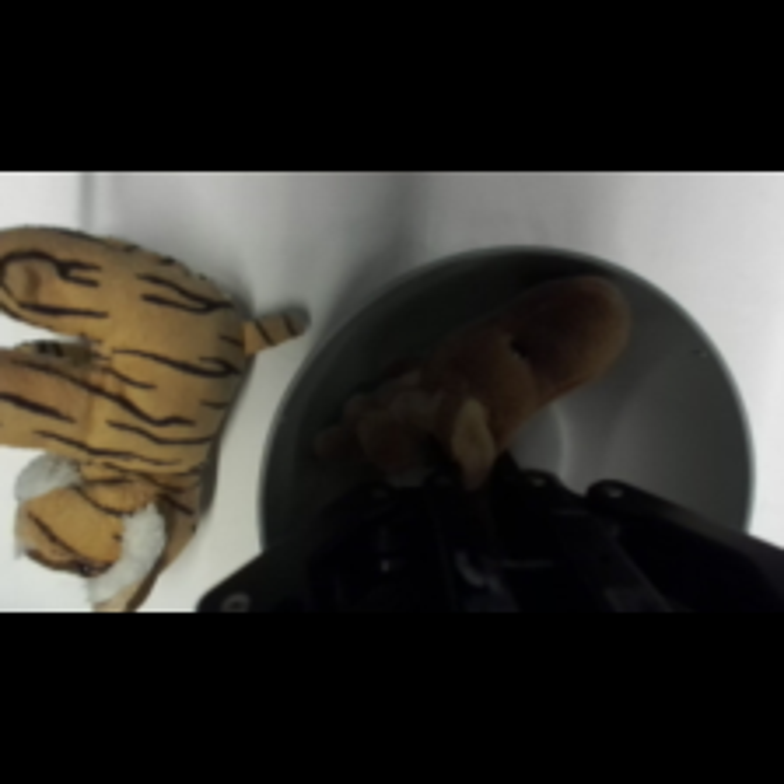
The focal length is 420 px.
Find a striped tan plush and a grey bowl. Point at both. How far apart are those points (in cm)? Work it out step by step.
Striped tan plush: at (110, 393), depth ≈ 14.1 cm
Grey bowl: at (691, 411), depth ≈ 17.3 cm
Difference across the image ≈ 21.6 cm
Depth difference = 17.3 - 14.1 = 3.2 cm
Total distance = √(difference across the image² + depth difference²) = √(21.6² + 3.2²) = 21.8 cm
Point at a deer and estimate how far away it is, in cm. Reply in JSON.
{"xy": [481, 376], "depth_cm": 13.3}
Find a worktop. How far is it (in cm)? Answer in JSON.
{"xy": [369, 218], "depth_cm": 19.4}
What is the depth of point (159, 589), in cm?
20.3
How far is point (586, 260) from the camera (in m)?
0.15
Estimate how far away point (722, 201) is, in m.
0.21
